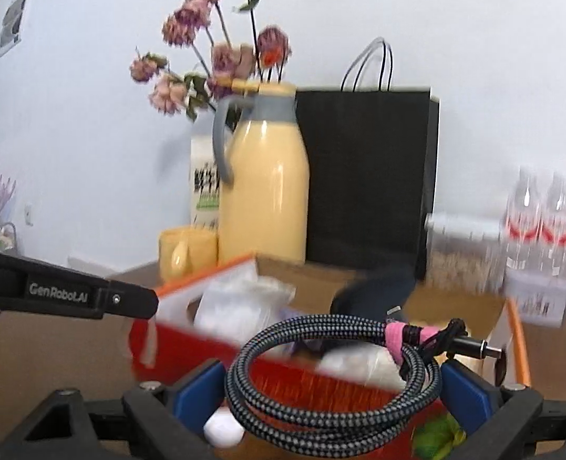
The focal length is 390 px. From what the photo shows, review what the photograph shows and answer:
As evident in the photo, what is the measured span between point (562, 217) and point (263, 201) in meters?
0.483

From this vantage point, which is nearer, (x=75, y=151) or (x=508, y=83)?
(x=508, y=83)

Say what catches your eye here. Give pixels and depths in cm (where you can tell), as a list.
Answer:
- coiled braided cable [333,382]
- pink tie [399,335]
- red box [280,377]: 24.8 cm

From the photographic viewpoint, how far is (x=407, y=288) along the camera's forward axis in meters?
0.277

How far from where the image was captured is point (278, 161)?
0.556 m

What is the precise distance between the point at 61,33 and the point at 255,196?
4.355ft

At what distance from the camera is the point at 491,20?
0.566m

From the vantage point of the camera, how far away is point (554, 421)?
0.224ft

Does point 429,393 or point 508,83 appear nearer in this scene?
point 429,393

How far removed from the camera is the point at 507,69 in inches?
22.36

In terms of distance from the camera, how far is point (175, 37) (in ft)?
2.209

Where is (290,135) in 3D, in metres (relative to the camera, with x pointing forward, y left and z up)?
(0.570, -0.010, 0.141)

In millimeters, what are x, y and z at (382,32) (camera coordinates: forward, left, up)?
(673, -178, 388)

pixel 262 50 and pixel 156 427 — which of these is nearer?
pixel 156 427

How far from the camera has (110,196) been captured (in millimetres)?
1133

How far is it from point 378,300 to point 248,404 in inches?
6.97

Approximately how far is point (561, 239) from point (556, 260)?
0.036 metres

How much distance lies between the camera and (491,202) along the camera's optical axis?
2.026 feet
